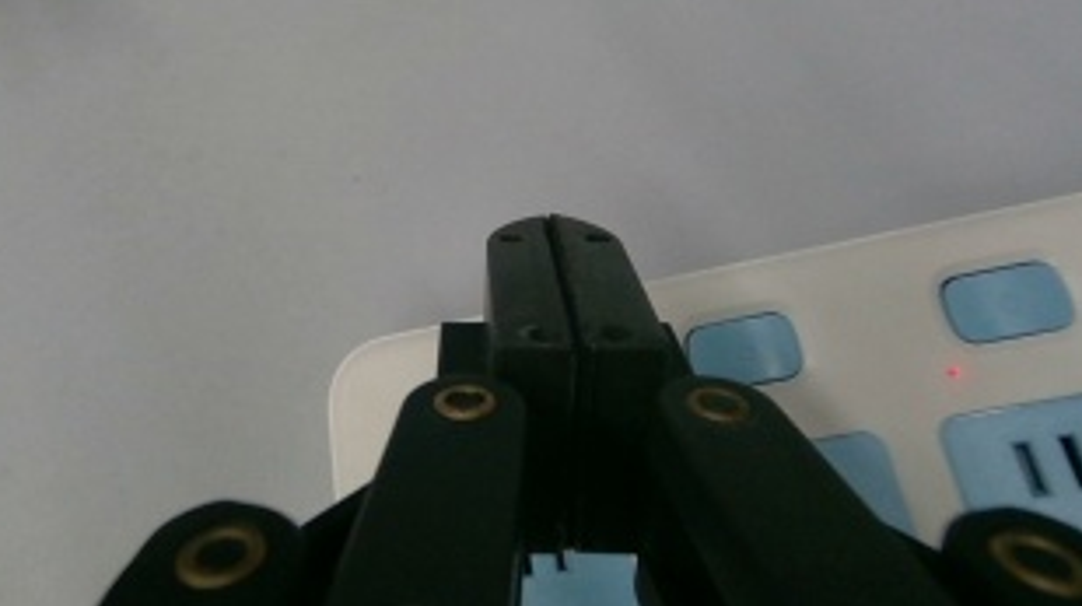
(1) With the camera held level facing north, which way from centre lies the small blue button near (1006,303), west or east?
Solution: East
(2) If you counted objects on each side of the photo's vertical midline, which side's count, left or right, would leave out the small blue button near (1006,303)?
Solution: Left
